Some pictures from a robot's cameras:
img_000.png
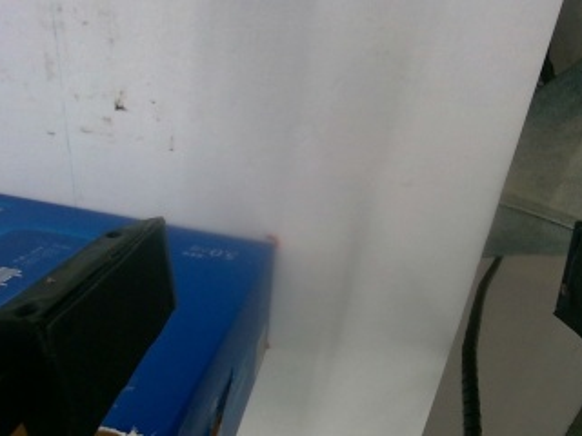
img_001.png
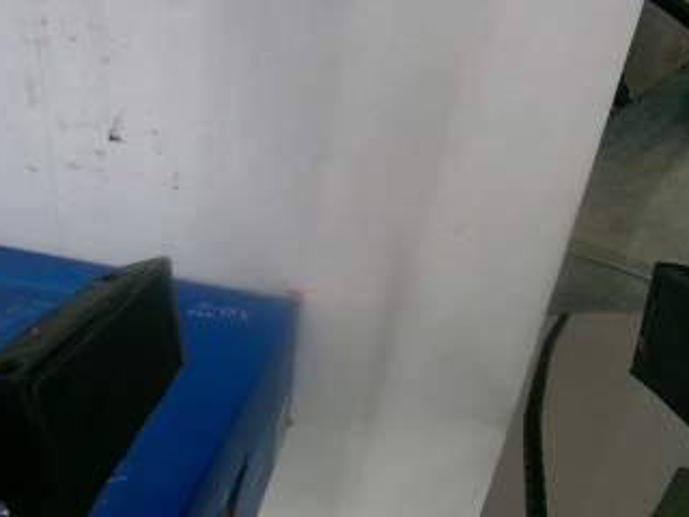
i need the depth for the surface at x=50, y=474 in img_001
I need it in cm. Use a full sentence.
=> The camera depth at the surface at x=50, y=474 in img_001 is 6.1 cm.
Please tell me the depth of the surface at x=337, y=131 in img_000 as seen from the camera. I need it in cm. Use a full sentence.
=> Seen from the camera, the surface at x=337, y=131 in img_000 lies at a depth of 24.6 cm.
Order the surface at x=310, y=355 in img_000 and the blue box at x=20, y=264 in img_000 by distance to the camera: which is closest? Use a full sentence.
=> When the surface at x=310, y=355 in img_000 and the blue box at x=20, y=264 in img_000 are compared by distance to the camera, the closer is the blue box at x=20, y=264 in img_000.
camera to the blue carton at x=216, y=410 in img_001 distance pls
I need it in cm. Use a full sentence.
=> Along the camera's viewing axis, the blue carton at x=216, y=410 in img_001 is 19.0 cm out.
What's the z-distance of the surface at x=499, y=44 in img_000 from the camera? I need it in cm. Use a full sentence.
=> The surface at x=499, y=44 in img_000 appears at a camera distance of 21.0 cm.
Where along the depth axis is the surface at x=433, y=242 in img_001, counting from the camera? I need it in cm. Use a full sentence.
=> The distance from the camera to the surface at x=433, y=242 in img_001 is 25.5 cm.
